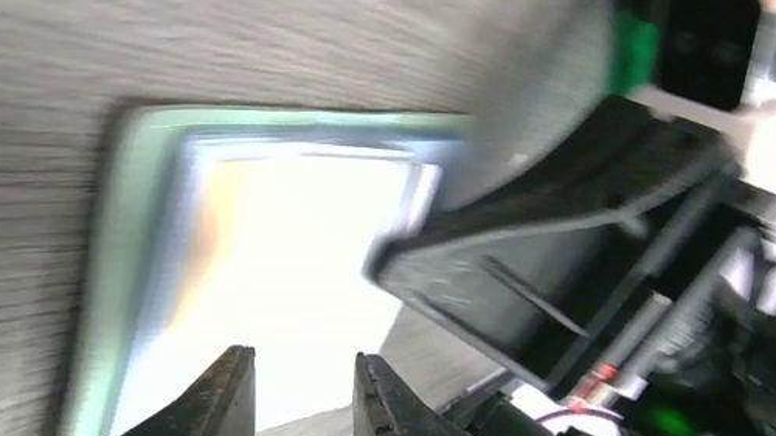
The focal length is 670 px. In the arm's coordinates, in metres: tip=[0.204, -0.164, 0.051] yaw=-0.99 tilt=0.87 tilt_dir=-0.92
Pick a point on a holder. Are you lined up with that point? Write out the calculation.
Holder: pixel (106, 256)
Where the gripper would land if lowered vertically: (187, 277)
Error right in the image ~ -0.019 m
Error up in the image ~ 0.022 m
Image right, in the arm's axes = (cos(yaw), sin(yaw)) = (cos(-0.99), sin(-0.99)) = (0.549, -0.836)
Image up, in the arm's axes = (-sin(yaw), cos(yaw)) = (0.836, 0.549)
Move = error right * image right + error up * image up = -0.019 * (0.549, -0.836) + 0.022 * (0.836, 0.549) = (0.008, 0.028) m
Goal = tip + move = (0.204, -0.164) + (0.008, 0.028) = (0.212, -0.136) m
Length of the move = sqrt(0.008**2 + 0.028**2) = 0.029 m
Lined up (within 0.02 m)? 0.029 >= 0.02, so no
